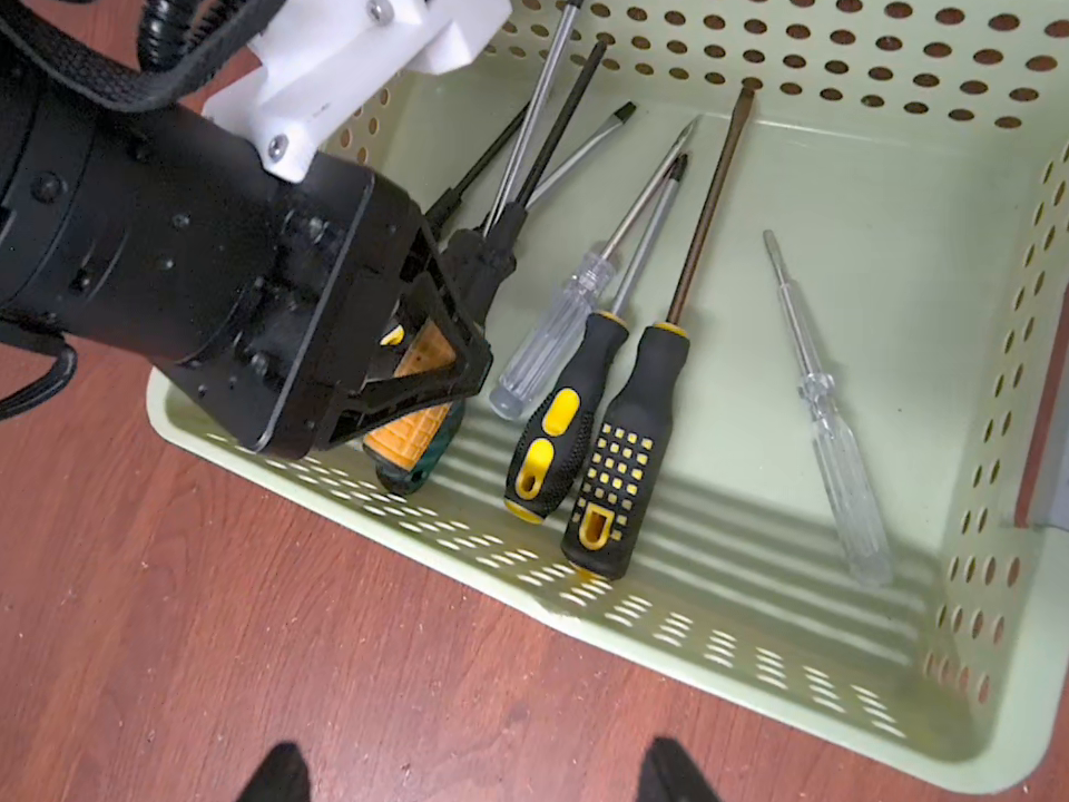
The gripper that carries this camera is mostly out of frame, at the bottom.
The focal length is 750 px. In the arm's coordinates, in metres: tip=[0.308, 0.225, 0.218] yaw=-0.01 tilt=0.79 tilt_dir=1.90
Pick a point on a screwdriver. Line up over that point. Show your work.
Screwdriver: at (844, 475)
Where the gripper would land: (662, 656)
Error right in the picture ~ 0.068 m
Error up in the picture ~ 0.061 m
Picture right, in the arm's axes = (cos(yaw), sin(yaw)) = (cos(-0.01), sin(-0.01)) = (1.000, -0.010)
Picture up, in the arm's axes = (-sin(yaw), cos(yaw)) = (0.010, 1.000)
Move = error right * picture right + error up * picture up = 0.068 * (1.000, -0.010) + 0.061 * (0.010, 1.000) = (0.069, 0.060) m
Goal = tip + move = (0.308, 0.225) + (0.069, 0.060) = (0.377, 0.285) m
Length of the move = sqrt(0.069**2 + 0.060**2) = 0.091 m
Lined up already (within 0.02 m)? 0.091 >= 0.02, so no
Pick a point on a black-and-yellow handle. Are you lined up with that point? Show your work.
Black-and-yellow handle: at (548, 461)
Where the gripper would land: (662, 656)
Error right in the picture ~ -0.039 m
Error up in the picture ~ 0.068 m
Picture right, in the arm's axes = (cos(yaw), sin(yaw)) = (cos(-0.01), sin(-0.01)) = (1.000, -0.010)
Picture up, in the arm's axes = (-sin(yaw), cos(yaw)) = (0.010, 1.000)
Move = error right * picture right + error up * picture up = -0.039 * (1.000, -0.010) + 0.068 * (0.010, 1.000) = (-0.038, 0.068) m
Goal = tip + move = (0.308, 0.225) + (-0.038, 0.068) = (0.270, 0.293) m
Length of the move = sqrt((-0.038)**2 + 0.068**2) = 0.078 m
Lined up (within 0.02 m)? 0.078 >= 0.02, so no
